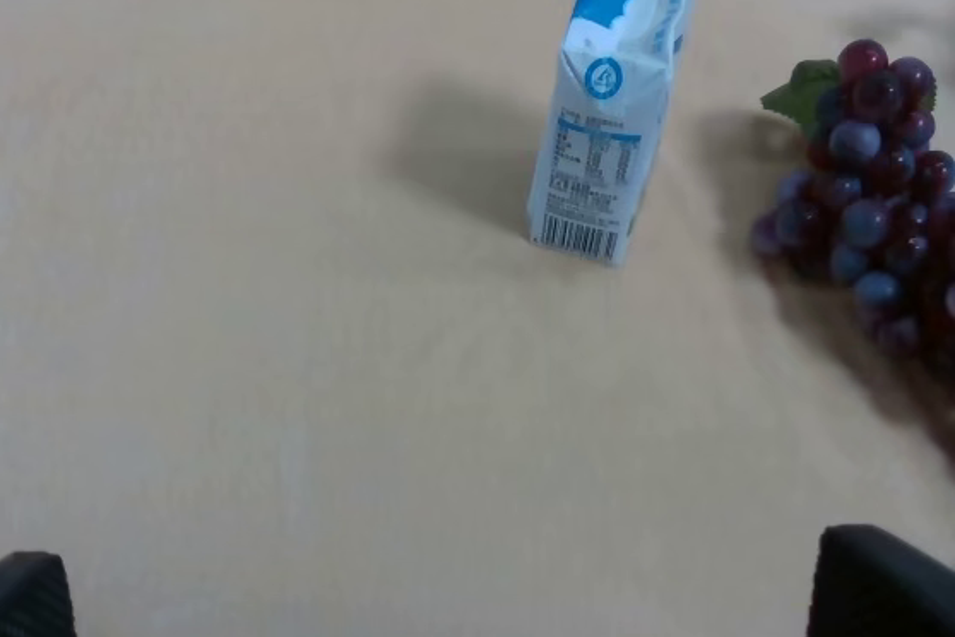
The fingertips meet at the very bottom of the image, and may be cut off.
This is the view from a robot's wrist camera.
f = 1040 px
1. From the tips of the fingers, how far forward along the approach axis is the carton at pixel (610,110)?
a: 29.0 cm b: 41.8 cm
a
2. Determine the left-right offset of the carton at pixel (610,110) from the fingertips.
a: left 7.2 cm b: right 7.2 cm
b
